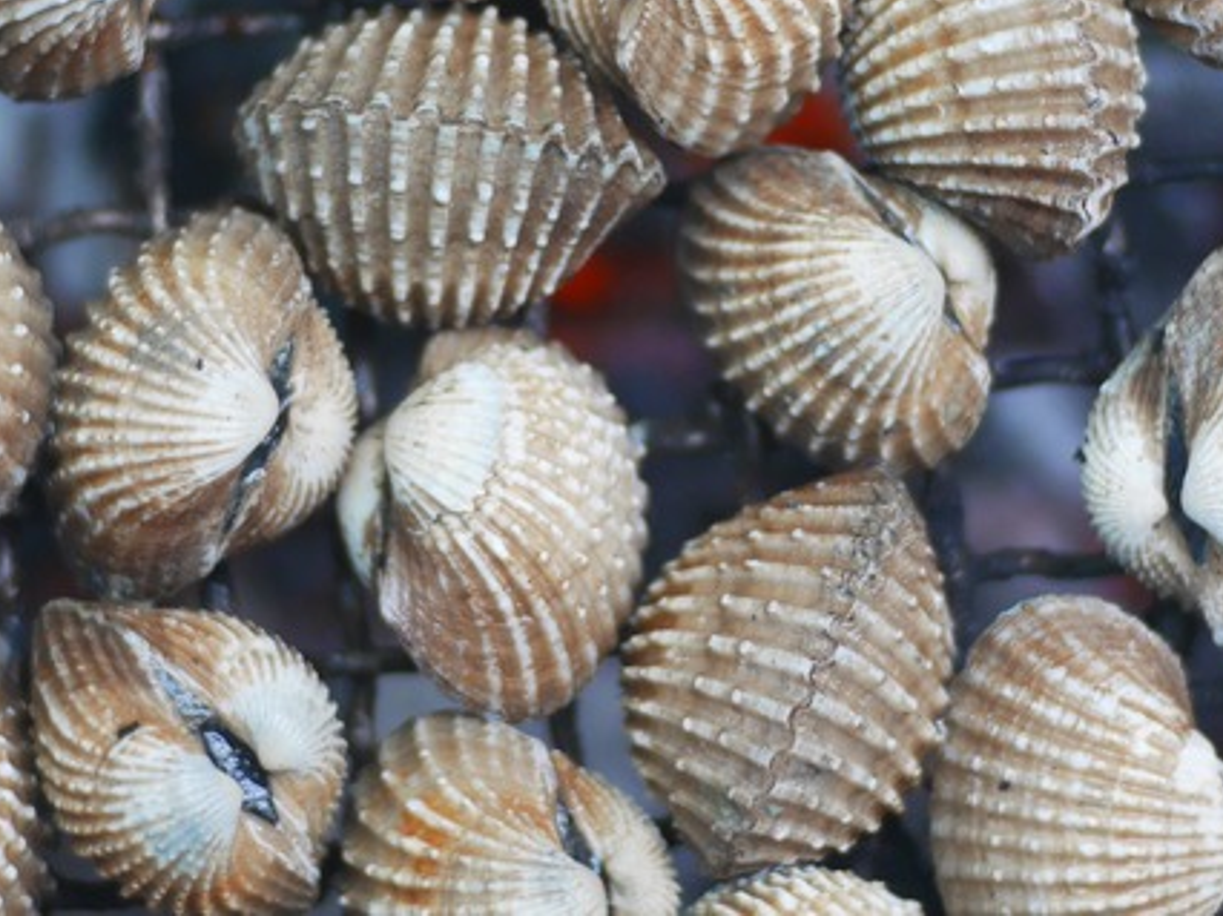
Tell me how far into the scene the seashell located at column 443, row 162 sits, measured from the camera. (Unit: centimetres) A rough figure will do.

30 centimetres.

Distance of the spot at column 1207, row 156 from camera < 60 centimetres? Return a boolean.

True

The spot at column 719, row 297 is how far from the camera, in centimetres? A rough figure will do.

31 centimetres.

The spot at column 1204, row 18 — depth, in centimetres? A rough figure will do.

31 centimetres.

